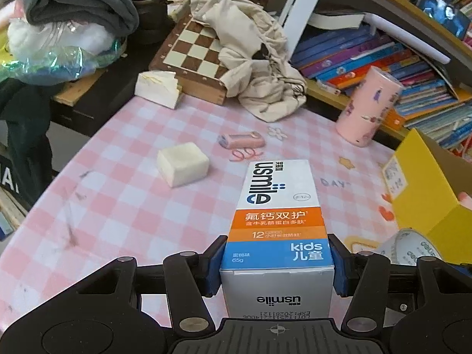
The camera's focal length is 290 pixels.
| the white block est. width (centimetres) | 6.1 |
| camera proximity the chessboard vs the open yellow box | open yellow box |
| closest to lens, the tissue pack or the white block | white block |
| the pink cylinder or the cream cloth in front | cream cloth |
